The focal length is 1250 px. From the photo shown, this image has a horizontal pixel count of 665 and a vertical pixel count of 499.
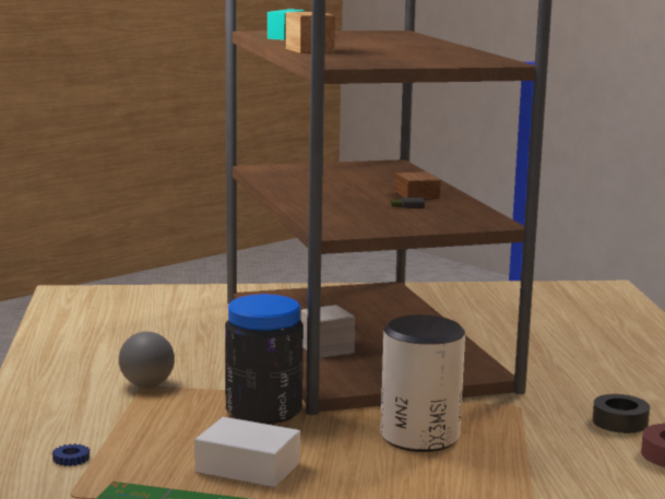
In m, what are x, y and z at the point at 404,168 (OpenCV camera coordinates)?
(0.087, -0.098, 1.513)

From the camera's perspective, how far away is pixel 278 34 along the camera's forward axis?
4.532ft

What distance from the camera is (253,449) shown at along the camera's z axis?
3.456 feet

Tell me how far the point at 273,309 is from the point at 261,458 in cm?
16.9

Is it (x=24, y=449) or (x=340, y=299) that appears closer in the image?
(x=24, y=449)

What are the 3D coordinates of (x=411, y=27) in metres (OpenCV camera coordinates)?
(0.096, -0.269, 1.522)

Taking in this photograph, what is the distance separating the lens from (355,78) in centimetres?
114.0

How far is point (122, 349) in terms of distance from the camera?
4.117 ft

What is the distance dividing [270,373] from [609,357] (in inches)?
16.97

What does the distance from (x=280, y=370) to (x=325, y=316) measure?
0.560 feet

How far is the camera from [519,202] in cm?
295.6

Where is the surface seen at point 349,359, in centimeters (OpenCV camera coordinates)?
(1.9, 11.7, 132.3)

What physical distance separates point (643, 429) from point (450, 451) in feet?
0.66

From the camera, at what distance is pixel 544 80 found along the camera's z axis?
118.8 centimetres

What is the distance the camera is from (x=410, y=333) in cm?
111.1

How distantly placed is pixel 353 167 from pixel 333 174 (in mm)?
48

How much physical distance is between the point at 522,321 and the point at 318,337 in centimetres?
21.4

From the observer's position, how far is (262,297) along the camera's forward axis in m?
1.21

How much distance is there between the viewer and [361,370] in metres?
1.29
